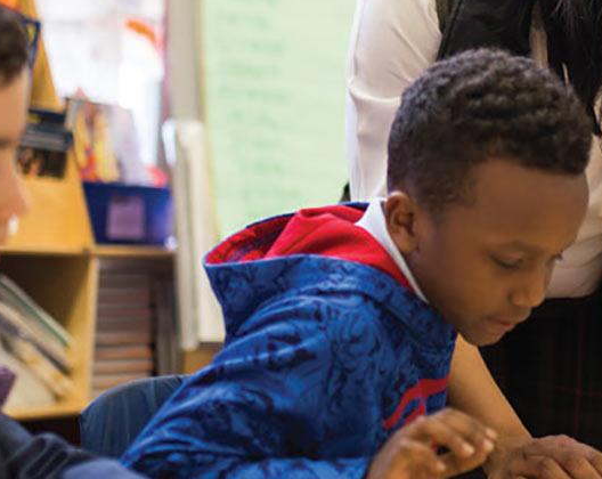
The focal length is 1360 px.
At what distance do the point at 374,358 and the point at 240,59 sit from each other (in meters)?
2.07

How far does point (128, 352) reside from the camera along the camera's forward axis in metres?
3.19

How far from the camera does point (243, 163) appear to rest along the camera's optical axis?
3.07m

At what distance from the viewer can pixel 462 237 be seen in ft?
3.78

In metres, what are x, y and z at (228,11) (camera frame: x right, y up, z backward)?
(-0.16, 0.52, -3.08)

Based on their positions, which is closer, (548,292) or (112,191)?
(548,292)

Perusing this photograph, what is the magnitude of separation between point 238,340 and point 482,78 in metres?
0.31

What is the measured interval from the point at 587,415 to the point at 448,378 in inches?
16.2

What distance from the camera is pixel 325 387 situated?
106cm

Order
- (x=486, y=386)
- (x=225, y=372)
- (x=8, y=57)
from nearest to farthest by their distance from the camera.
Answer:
(x=8, y=57) < (x=225, y=372) < (x=486, y=386)

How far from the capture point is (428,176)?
1183mm

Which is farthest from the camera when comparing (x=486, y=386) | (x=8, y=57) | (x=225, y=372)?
(x=486, y=386)

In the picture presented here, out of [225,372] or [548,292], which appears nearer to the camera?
[225,372]

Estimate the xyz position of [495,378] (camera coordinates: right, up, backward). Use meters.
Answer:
(0.24, -0.17, -1.69)

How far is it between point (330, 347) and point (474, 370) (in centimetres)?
38

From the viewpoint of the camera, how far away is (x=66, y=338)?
292 cm

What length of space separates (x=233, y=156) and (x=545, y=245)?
195 centimetres

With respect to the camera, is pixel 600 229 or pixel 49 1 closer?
pixel 600 229

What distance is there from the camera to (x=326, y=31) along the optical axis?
3.33 m

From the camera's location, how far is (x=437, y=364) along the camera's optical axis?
1.22 metres

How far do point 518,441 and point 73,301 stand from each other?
1783mm

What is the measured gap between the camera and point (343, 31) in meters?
3.36

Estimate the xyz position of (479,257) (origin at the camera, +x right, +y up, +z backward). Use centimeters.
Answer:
(15, -1, -116)
